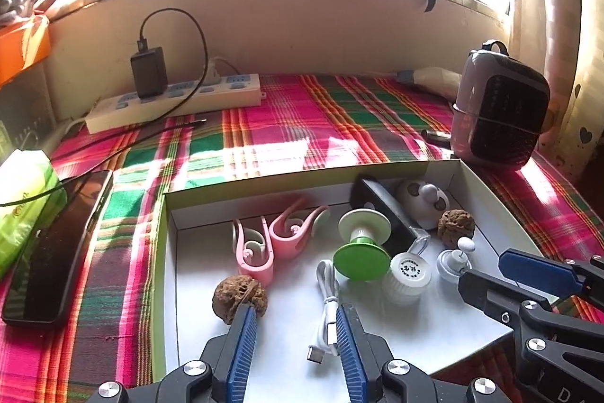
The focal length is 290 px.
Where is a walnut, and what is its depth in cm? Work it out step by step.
Location: (238, 288)
Opposite edges: (212, 304), (265, 291)
Apparent span = sqrt((265 - 212)^2 + (304 - 291)^2) = 55 px
Actual span ≈ 2.9 cm
Distance from the camera = focal length * actual span / apparent span = 290 * 2.9 / 55 = 15.3 cm
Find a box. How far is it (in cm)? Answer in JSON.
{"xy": [436, 333], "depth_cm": 15.2}
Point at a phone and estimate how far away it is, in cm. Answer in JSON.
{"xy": [46, 273], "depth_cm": 16.0}
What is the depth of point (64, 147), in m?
0.304
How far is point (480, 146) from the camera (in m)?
0.257
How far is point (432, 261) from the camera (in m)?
0.188
